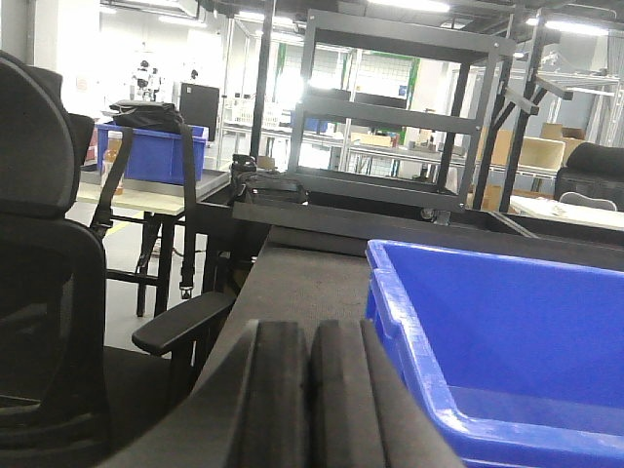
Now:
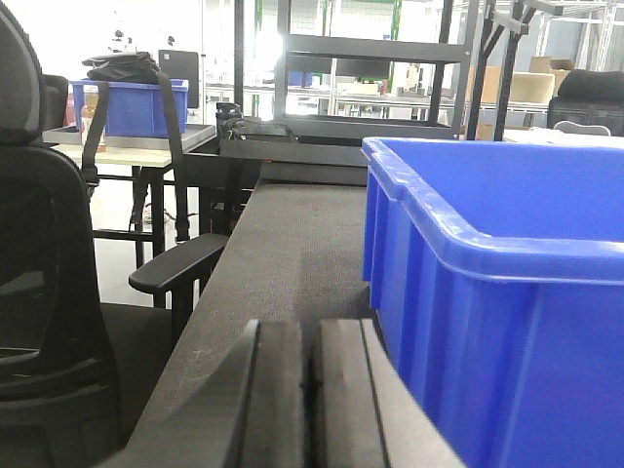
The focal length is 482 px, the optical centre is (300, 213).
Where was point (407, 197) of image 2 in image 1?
[400, 340]
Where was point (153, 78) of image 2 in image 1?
[176, 128]
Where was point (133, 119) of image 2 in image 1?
[151, 165]
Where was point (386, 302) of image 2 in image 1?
hidden
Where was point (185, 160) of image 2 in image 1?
[198, 209]
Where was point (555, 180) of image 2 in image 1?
[546, 299]
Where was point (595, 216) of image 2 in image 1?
[582, 336]
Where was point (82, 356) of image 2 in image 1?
[80, 410]
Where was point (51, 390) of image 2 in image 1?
[46, 442]
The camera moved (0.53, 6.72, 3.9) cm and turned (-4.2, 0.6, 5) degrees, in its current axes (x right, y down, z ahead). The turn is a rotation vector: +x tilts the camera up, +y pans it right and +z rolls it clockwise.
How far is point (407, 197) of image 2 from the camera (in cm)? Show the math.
Match in image 1: (400, 340)
Lens distortion: small
With the camera's turn undone = (400, 340) rotated by (4.2, -0.6, -5) degrees = (402, 294)
Disparity in y = 294 - 197 = 97 px
Pixels from centre = 294 - 213 = 81 px
Depth = (focal length · move down - pixels from centre · move ahead) / disparity = (482 · 6.72 - 81 · 3.9) / 97 = (3239.04 - 315.9) / 97 = 2923.14 / 97 = 30.1 cm
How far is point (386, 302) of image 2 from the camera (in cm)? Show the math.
Match in image 1: hidden, so can't triangulate
Depth ≈ 43.4 cm
